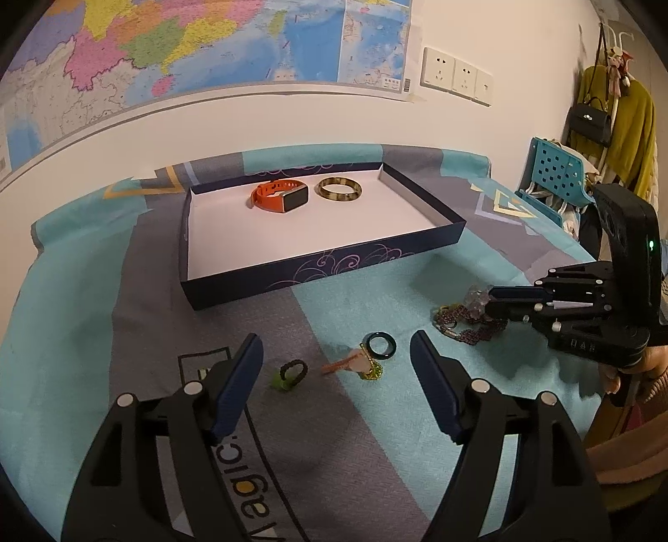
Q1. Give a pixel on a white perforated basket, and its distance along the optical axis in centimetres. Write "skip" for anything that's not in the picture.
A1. skip

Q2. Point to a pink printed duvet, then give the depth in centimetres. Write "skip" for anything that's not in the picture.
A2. skip

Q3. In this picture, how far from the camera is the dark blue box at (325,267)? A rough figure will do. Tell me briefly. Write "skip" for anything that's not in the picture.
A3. I'd say 22 cm.

